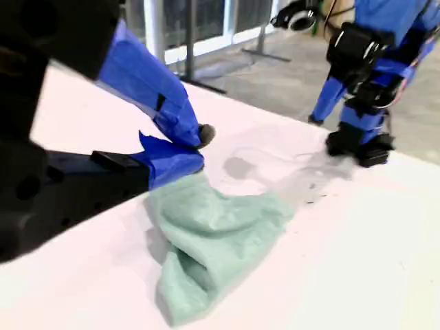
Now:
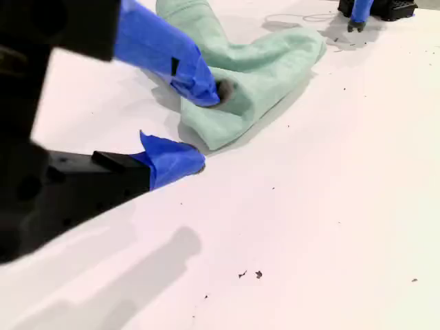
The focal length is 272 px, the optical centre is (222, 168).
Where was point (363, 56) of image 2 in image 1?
[329, 215]
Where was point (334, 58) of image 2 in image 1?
[305, 213]
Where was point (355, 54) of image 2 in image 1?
[323, 211]
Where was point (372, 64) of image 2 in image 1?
[334, 228]
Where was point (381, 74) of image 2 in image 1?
[336, 244]
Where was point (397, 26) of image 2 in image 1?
[370, 173]
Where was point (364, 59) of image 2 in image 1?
[329, 219]
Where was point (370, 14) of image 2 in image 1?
[352, 152]
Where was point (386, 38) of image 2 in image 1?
[355, 191]
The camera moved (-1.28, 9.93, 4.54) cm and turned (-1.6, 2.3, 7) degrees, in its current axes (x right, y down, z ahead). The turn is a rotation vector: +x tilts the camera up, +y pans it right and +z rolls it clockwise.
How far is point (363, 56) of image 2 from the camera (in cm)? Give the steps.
Match in image 1: (329, 215)
Lens distortion: small
Corrected for the turn = (329, 215) rotated by (1.6, -2.3, -7) degrees = (321, 194)
Shift in y = 194 - 56 = 138 px
Pixels from centre = 194 - 168 = 26 px
Depth = (focal length · move down - pixels from centre · move ahead) / shift = (272 · 9.93 - 26 · 4.54) / 138 = (2700.96 - 118.04) / 138 = 2582.92 / 138 = 18.7 cm
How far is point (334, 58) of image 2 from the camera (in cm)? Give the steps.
Match in image 1: (305, 213)
Lens distortion: small
Corrected for the turn = (305, 213) rotated by (1.6, -2.3, -7) degrees = (297, 195)
Shift in y = 195 - 58 = 137 px
Pixels from centre = 195 - 168 = 27 px
Depth = (focal length · move down - pixels from centre · move ahead) / shift = (272 · 9.93 - 27 · 4.54) / 137 = (2700.96 - 122.58) / 137 = 2578.38 / 137 = 18.8 cm
